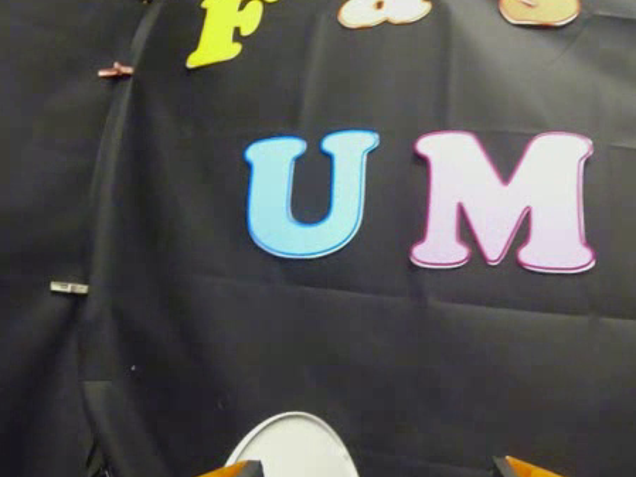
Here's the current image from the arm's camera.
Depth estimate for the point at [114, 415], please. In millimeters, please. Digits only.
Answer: 1089
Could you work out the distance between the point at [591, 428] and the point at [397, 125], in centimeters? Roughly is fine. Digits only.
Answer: 81
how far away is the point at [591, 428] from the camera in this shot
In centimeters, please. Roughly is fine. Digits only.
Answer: 68
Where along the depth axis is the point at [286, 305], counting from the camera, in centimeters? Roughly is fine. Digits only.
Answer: 96
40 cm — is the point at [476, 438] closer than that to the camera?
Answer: no
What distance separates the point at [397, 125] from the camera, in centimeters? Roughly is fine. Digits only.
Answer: 96
